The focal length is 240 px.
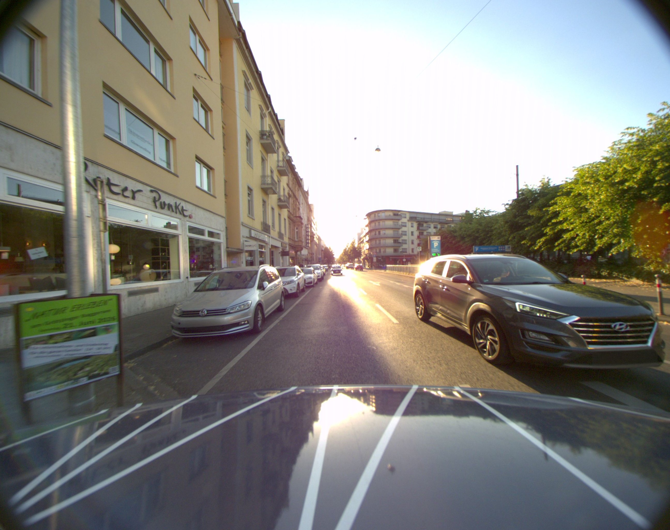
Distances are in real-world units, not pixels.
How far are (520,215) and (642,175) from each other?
10974 millimetres

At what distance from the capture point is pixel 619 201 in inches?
472

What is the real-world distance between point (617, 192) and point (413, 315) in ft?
44.8

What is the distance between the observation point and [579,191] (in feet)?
45.4

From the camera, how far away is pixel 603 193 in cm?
1208

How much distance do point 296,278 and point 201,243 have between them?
19.8 feet

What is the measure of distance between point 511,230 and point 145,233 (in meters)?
27.5

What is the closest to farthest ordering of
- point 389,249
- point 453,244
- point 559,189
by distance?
point 559,189
point 453,244
point 389,249

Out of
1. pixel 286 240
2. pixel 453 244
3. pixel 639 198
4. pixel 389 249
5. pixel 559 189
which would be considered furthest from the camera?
pixel 389 249

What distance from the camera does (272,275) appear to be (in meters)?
8.00

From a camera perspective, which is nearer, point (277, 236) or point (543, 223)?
point (543, 223)

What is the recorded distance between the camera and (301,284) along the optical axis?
1302 cm

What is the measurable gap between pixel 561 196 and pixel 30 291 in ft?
87.5

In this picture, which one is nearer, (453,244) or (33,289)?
(33,289)

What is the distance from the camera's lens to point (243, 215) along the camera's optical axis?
1643cm

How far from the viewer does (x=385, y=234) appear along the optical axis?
72.6 metres

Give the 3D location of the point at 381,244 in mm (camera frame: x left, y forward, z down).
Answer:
(-14085, 73062, -7004)

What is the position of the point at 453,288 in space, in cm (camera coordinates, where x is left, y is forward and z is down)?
(-219, 439, 39)

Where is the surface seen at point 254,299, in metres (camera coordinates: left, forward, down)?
(1.96, 5.67, 0.77)

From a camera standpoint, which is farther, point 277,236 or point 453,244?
point 453,244

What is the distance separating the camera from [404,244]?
250 ft

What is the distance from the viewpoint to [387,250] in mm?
73929

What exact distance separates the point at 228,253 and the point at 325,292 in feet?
21.5
